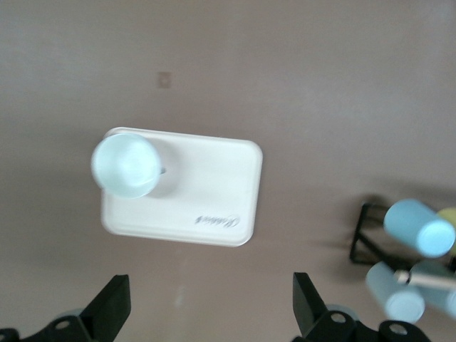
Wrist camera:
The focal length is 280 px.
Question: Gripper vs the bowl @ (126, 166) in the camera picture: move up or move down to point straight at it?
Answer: up

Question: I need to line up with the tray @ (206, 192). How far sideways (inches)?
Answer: left: 1.5 inches

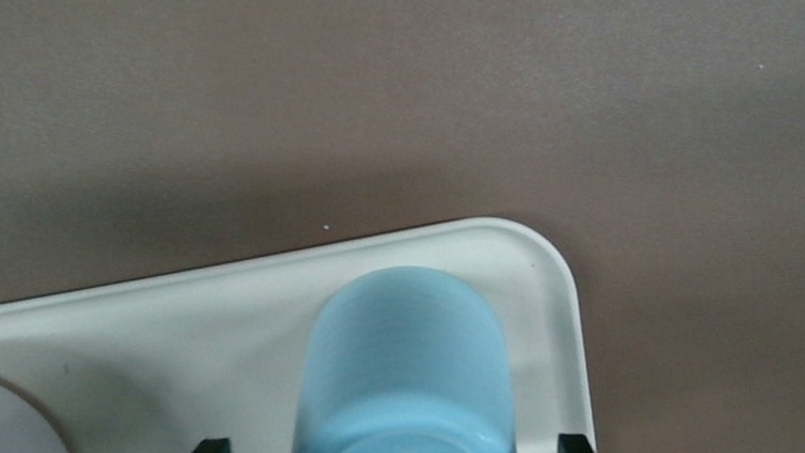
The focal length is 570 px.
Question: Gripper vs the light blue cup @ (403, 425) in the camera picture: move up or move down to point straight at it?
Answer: up

